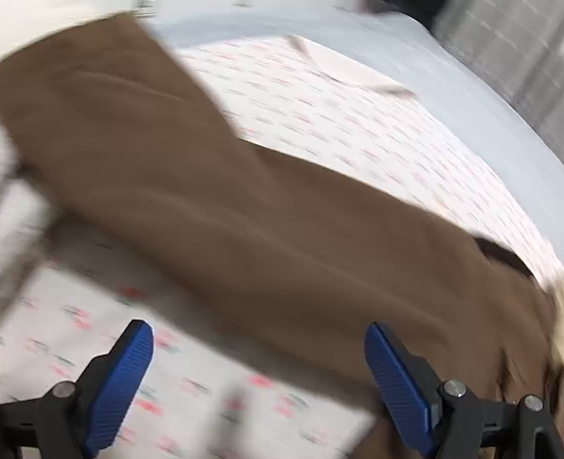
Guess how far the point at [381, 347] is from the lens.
9.6 cm
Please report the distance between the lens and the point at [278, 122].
31.9 cm
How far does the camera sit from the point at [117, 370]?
7.5 cm
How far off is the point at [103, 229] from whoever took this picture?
16.5 cm
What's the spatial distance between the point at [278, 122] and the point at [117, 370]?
29.2 cm
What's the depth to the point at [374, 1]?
147.9 cm
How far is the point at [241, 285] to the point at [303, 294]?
3.5 cm
